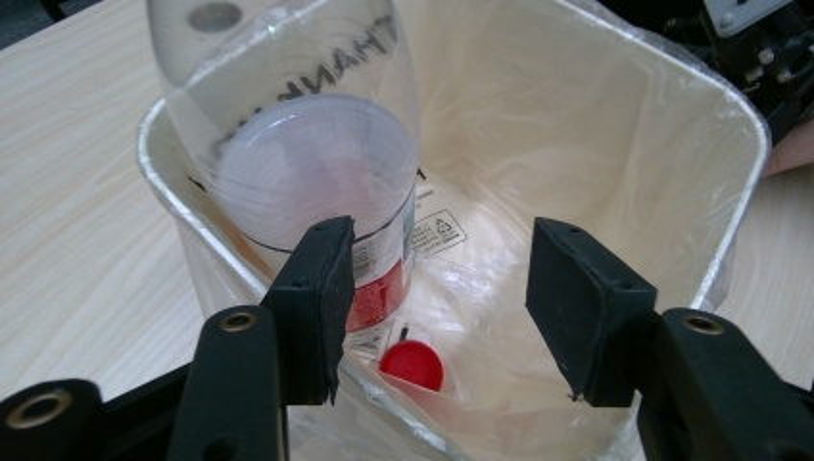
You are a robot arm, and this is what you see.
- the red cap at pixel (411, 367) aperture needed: 2.0 centimetres
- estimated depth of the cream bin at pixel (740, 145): 13.9 centimetres
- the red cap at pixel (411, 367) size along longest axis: 3.0 centimetres
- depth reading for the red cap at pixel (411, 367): 21.6 centimetres
